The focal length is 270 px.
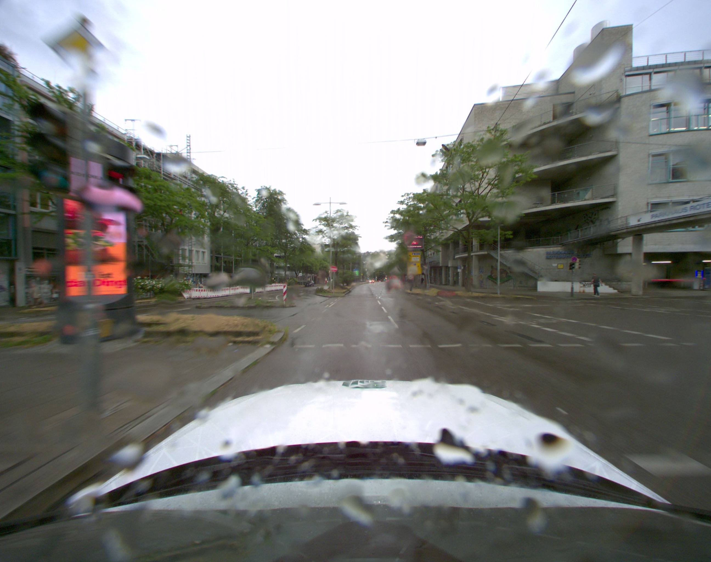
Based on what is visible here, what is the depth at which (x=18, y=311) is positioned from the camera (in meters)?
15.9

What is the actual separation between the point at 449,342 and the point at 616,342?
12.7 ft

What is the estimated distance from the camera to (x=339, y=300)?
22.0 metres

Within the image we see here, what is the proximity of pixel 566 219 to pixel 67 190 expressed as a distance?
4030 centimetres

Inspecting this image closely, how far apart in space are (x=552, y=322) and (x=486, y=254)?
28417mm

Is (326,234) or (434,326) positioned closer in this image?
(434,326)

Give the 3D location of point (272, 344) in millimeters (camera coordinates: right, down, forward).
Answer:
(-2115, 1533, 6389)

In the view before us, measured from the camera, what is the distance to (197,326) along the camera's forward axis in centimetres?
742

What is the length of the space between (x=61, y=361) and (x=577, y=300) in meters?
24.0

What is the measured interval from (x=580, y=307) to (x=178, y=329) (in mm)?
17543

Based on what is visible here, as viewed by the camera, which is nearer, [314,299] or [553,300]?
[553,300]

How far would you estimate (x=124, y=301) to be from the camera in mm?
6965

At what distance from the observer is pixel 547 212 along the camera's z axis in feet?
97.0

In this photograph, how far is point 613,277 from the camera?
2565cm

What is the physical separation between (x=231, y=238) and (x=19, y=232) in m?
22.8

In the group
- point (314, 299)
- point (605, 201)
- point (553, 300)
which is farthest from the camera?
point (605, 201)

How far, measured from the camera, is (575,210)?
28938 mm

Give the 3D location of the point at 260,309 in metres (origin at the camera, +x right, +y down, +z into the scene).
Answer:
(-6.39, 1.86, 16.97)

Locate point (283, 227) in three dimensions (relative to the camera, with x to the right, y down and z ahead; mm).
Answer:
(-15470, -10234, 53562)

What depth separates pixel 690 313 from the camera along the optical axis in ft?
36.8

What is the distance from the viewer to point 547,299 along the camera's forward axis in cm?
1961

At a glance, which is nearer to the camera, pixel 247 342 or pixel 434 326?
pixel 247 342

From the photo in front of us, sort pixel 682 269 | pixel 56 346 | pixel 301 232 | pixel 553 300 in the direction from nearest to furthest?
pixel 56 346 < pixel 553 300 < pixel 682 269 < pixel 301 232
